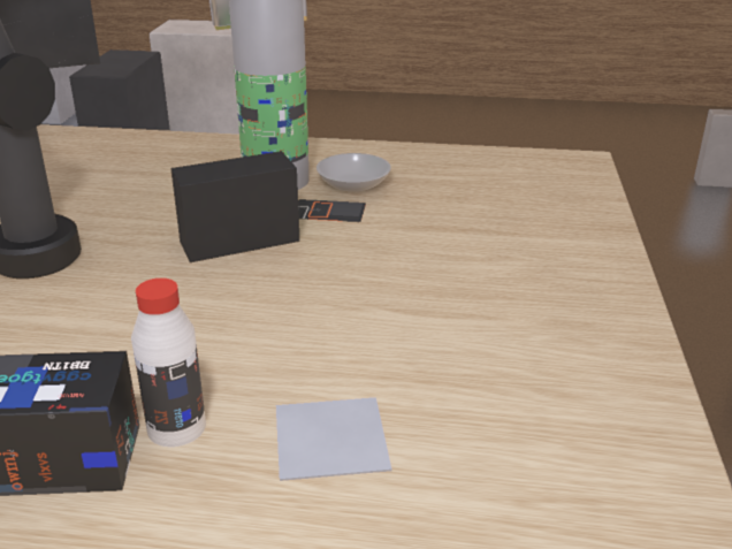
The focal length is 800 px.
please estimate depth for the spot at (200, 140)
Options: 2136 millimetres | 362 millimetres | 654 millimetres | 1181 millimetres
1181 millimetres

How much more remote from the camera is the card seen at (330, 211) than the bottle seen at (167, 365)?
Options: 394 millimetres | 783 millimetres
394 millimetres

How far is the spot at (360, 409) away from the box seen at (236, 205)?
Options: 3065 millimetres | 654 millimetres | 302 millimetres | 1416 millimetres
302 millimetres

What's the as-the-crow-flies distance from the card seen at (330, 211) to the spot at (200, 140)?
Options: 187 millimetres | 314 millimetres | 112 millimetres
314 millimetres

